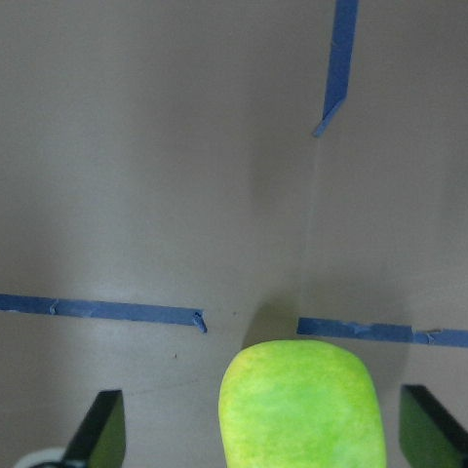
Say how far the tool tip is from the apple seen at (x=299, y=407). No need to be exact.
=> ~0.04m
